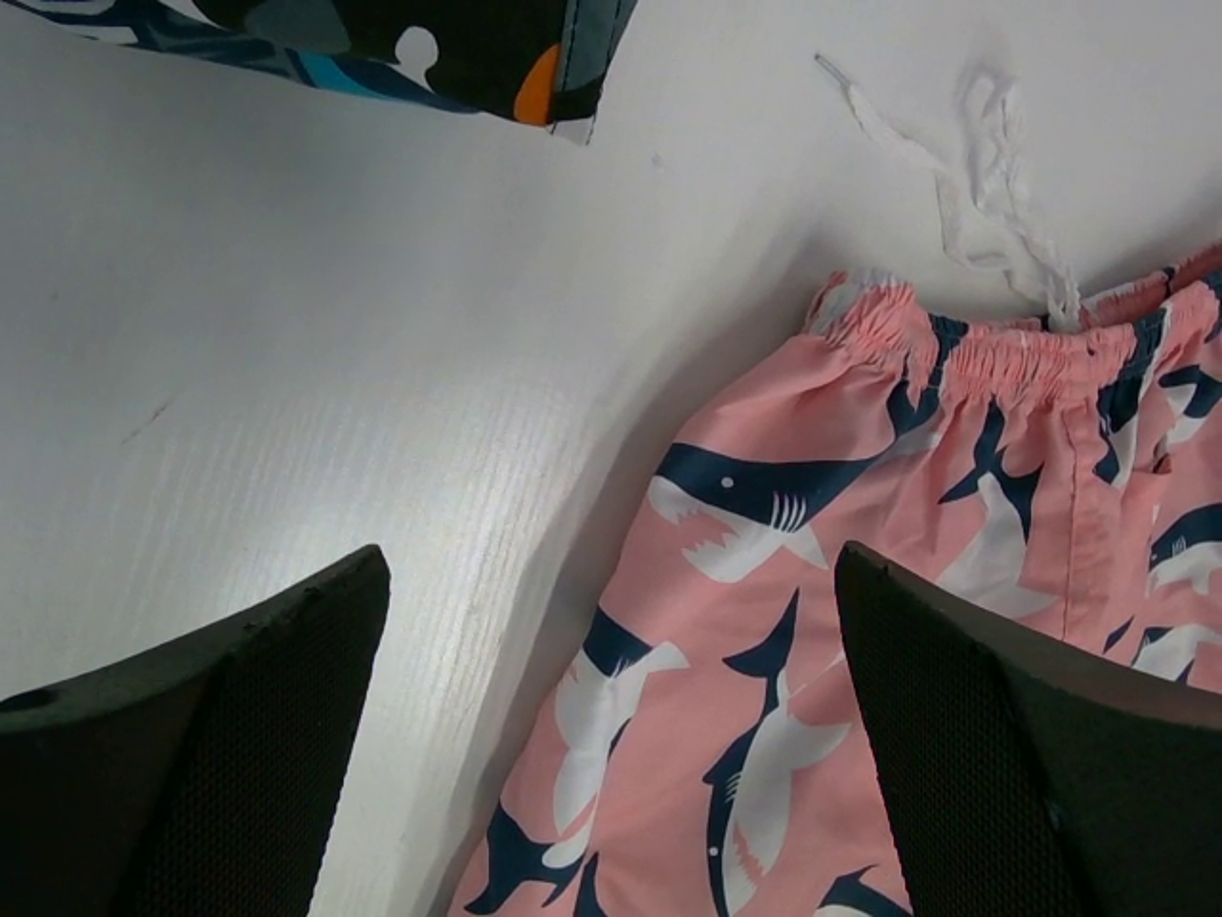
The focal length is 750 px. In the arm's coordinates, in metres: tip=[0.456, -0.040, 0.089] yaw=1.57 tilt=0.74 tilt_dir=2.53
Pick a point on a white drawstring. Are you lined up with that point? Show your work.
White drawstring: pixel (1003, 201)
Where the gripper would land if lowered straight down: (485, 459)
Error right in the picture ≈ 0.206 m
Error up in the picture ≈ 0.070 m
Picture right, in the arm's axes = (cos(yaw), sin(yaw)) = (cos(1.57), sin(1.57)) = (0.001, 1.000)
Picture up, in the arm's axes = (-sin(yaw), cos(yaw)) = (-1.000, 0.001)
Move = error right × picture right + error up × picture up = 0.206 × (0.001, 1.000) + 0.070 × (-1.000, 0.001) = (-0.070, 0.206) m
Goal = tip + move = (0.456, -0.040) + (-0.070, 0.206) = (0.386, 0.166) m
Length of the move = √((-0.070)² + 0.206²) = 0.218 m
Lined up (within 0.02 m)? 0.218 ≥ 0.02, so no
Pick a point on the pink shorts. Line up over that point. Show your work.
Pink shorts: pixel (1028, 467)
Where the gripper would land if lowered straight down: (485, 459)
Error right in the picture ≈ 0.192 m
Error up in the picture ≈ -0.022 m
Picture right, in the arm's axes = (cos(yaw), sin(yaw)) = (cos(1.57), sin(1.57)) = (0.001, 1.000)
Picture up, in the arm's axes = (-sin(yaw), cos(yaw)) = (-1.000, 0.001)
Move = error right × picture right + error up × picture up = 0.192 × (0.001, 1.000) + (-0.022) × (-1.000, 0.001) = (0.022, 0.192) m
Goal = tip + move = (0.456, -0.040) + (0.022, 0.192) = (0.478, 0.152) m
Length of the move = √(0.022² + 0.192²) = 0.193 m
Lined up before moving (within 0.02 m)? 0.193 ≥ 0.02, so no
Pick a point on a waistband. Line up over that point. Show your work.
Waistband: pixel (1142, 323)
Where the gripper would land if lowered straight down: (485, 459)
Error right in the picture ≈ 0.270 m
Error up in the picture ≈ 0.024 m
Picture right, in the arm's axes = (cos(yaw), sin(yaw)) = (cos(1.57), sin(1.57)) = (0.001, 1.000)
Picture up, in the arm's axes = (-sin(yaw), cos(yaw)) = (-1.000, 0.001)
Move = error right × picture right + error up × picture up = 0.270 × (0.001, 1.000) + 0.024 × (-1.000, 0.001) = (-0.024, 0.270) m
Goal = tip + move = (0.456, -0.040) + (-0.024, 0.270) = (0.432, 0.230) m
Length of the move = √((-0.024)² + 0.270²) = 0.271 m
Lined up before moving (within 0.02 m)? 0.271 ≥ 0.02, so no
